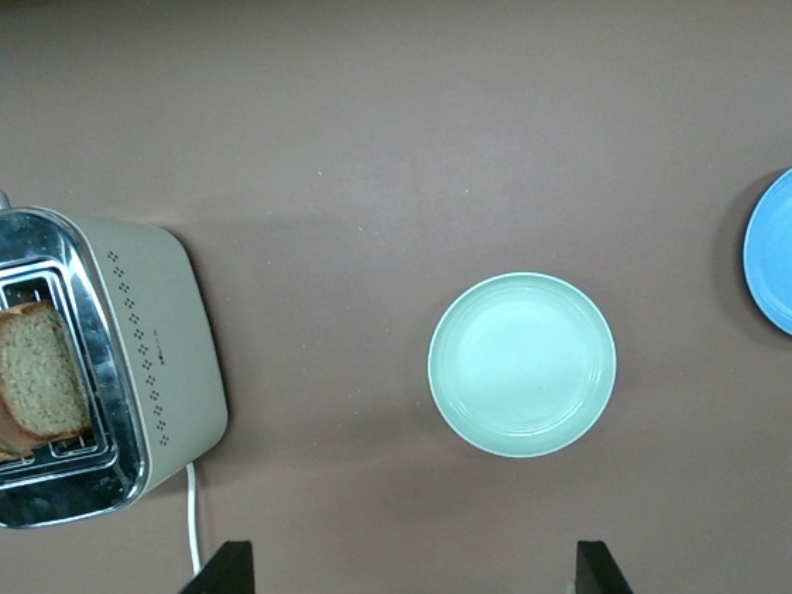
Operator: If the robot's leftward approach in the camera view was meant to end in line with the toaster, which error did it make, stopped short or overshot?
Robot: stopped short
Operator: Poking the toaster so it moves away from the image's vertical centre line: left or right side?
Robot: right
